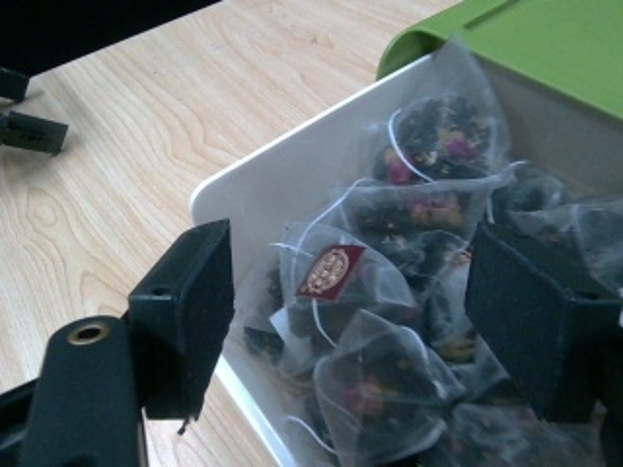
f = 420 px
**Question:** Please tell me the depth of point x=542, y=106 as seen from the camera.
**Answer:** 5.4 in or so.

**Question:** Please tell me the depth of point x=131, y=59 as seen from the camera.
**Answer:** 15.9 in or so.

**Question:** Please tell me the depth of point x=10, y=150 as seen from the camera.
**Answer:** 12.9 in or so.

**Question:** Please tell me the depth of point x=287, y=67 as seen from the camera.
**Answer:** 15.0 in or so.

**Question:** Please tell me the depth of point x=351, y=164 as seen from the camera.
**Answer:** 6.6 in or so.

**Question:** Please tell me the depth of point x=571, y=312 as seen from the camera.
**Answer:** 2.6 in or so.

